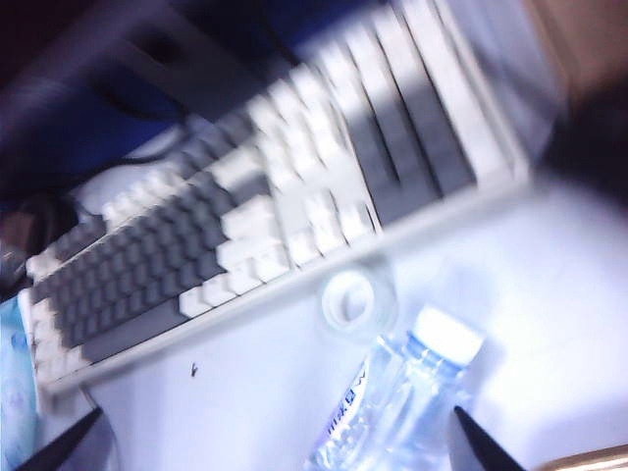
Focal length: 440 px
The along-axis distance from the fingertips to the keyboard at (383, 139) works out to 19.4 cm.
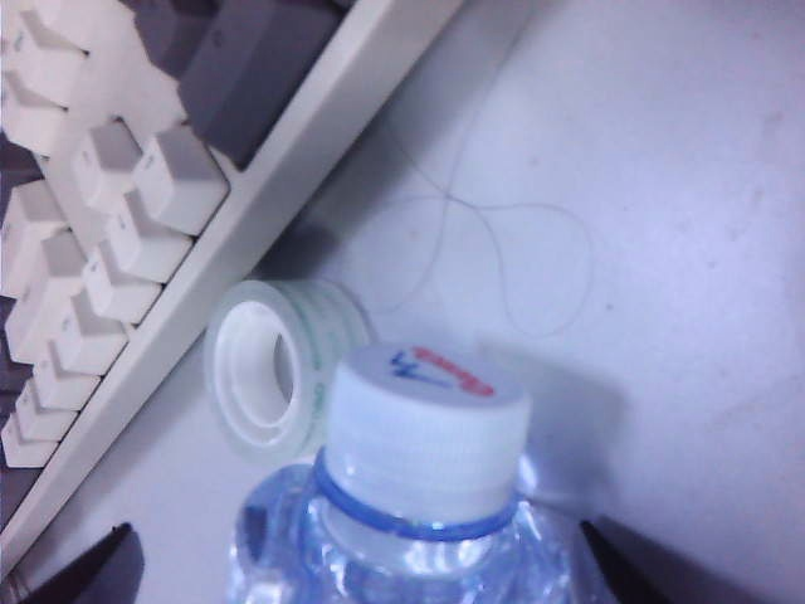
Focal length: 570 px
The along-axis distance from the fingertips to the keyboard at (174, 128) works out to 6.0 cm.
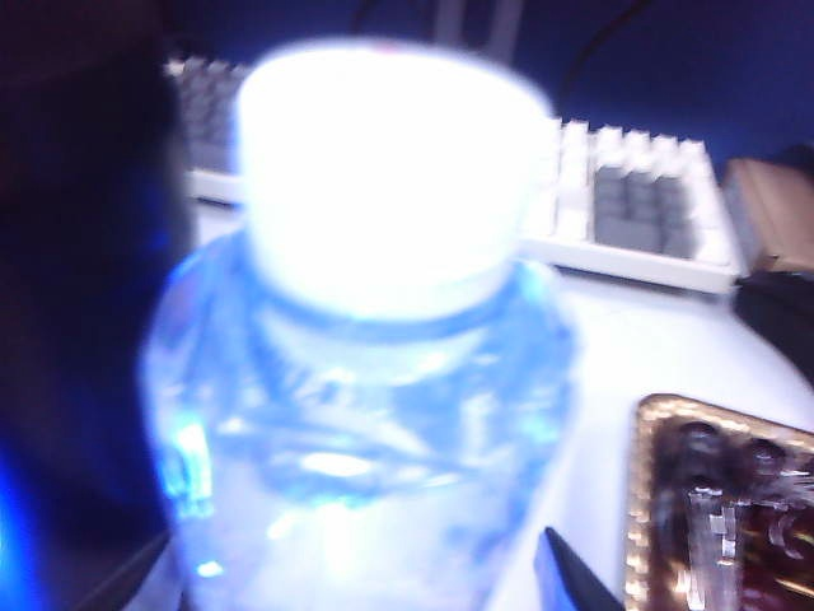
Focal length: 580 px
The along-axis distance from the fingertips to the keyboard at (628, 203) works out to 28.5 cm.
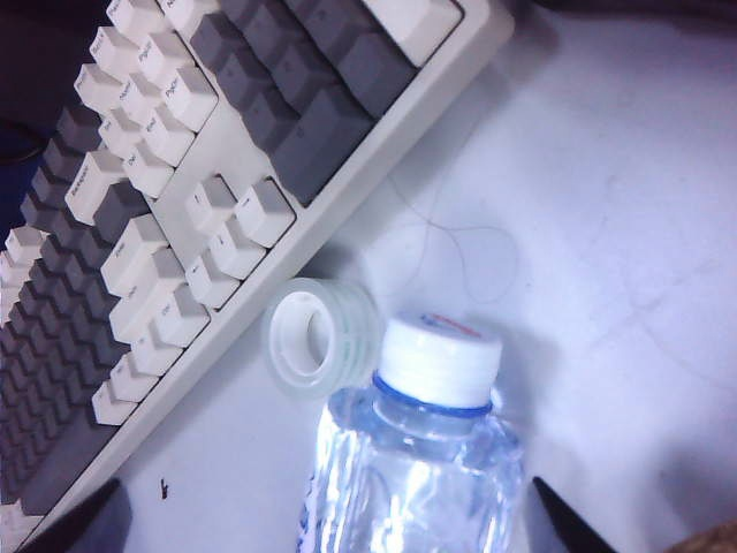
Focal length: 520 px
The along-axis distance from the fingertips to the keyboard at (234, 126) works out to 12.5 cm.
